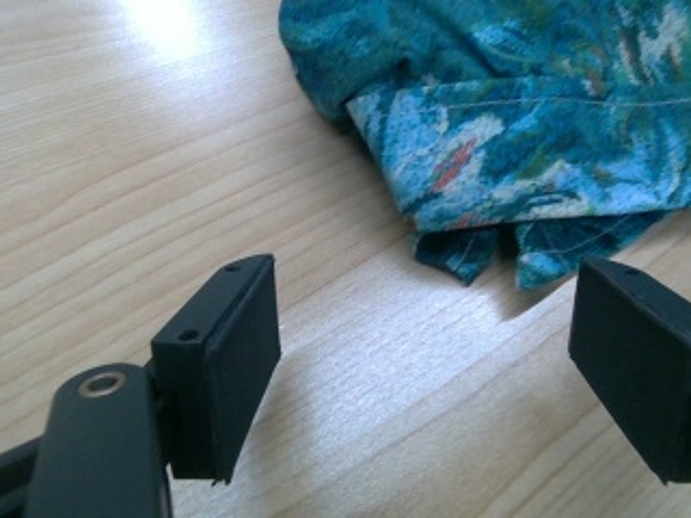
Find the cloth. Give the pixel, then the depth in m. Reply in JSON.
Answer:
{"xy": [586, 119], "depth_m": 0.124}

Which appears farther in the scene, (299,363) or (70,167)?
(70,167)

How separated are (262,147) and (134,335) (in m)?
0.073

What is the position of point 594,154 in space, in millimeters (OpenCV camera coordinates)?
(69, -29, 124)

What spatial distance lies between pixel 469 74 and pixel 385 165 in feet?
0.108

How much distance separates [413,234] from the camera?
137mm

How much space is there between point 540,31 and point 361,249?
0.081 metres

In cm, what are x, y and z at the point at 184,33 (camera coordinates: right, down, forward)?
(-6.8, -9.6, 20.5)

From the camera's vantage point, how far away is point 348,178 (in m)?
0.153

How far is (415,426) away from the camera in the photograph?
108mm

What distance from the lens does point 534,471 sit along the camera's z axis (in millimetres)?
100

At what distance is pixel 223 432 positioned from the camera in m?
0.067

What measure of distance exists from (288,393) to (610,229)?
0.101 meters

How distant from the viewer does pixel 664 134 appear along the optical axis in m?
0.132

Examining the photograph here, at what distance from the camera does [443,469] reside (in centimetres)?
10.2

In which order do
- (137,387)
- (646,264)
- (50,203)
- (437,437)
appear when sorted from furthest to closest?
(50,203)
(646,264)
(437,437)
(137,387)

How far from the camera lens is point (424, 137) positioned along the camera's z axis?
123 mm

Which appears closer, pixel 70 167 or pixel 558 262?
pixel 558 262
